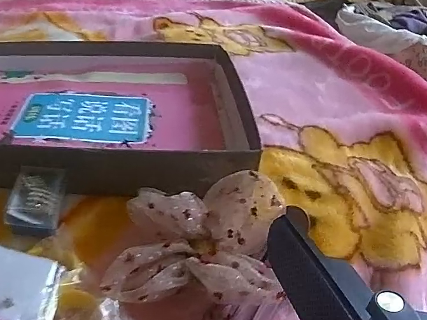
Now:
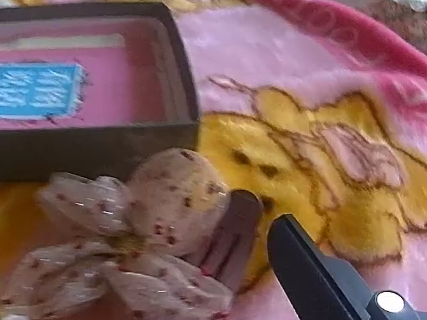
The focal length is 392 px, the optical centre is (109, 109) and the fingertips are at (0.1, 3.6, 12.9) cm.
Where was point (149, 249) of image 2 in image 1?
[222, 249]
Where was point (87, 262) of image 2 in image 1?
[171, 258]
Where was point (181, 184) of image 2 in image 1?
[249, 198]
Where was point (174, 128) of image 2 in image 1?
[240, 154]
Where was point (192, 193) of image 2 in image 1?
[258, 205]
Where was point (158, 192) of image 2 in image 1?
[230, 204]
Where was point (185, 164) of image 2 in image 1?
[252, 182]
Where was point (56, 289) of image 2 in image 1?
[147, 278]
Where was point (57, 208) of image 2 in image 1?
[146, 215]
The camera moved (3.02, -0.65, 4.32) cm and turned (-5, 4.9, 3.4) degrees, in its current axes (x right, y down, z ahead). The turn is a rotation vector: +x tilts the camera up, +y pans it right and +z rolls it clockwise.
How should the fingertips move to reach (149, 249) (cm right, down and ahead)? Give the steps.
In image 1: (222, 249)
Lens distortion: too large to triangulate
Depth by eye ≈ 16.0 cm
Right of the camera ≈ 1.7 cm
Down from the camera ≈ 6.0 cm
Offset = (right, down, depth) − fingertips = (1.7, 6.0, 16.0) − (0.1, 3.6, 12.9) = (1.6, 2.4, 3.1) cm
If I closed now, would that point be between the fingertips? no
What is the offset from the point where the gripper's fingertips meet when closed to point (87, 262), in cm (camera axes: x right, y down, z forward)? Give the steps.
In image 1: (171, 258)
Lens distortion: too large to triangulate
Depth by eye ≈ 16.0 cm
Right of the camera ≈ -0.9 cm
Down from the camera ≈ 6.6 cm
Offset = (right, down, depth) − fingertips = (-0.9, 6.6, 16.0) − (0.1, 3.6, 12.9) = (-1.0, 3.0, 3.1) cm
If I closed now, would that point be between the fingertips? no
